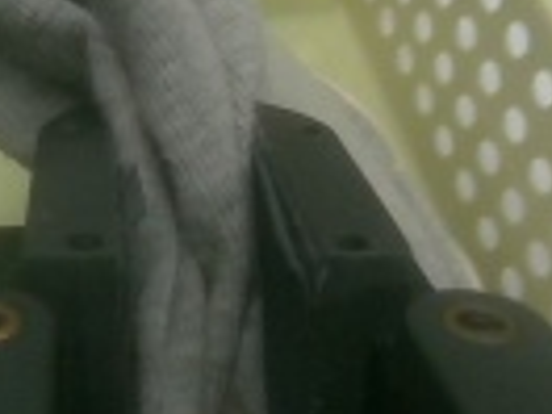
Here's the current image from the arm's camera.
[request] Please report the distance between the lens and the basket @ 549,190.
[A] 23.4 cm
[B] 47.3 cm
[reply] A
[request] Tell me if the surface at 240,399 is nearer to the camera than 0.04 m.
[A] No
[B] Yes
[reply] A
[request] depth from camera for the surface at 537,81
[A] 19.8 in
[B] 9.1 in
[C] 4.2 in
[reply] B
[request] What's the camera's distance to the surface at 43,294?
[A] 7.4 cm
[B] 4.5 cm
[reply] A
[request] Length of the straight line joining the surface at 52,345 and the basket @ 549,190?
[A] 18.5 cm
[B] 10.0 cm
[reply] A
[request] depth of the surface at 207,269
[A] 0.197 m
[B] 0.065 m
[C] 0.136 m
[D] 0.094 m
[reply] D
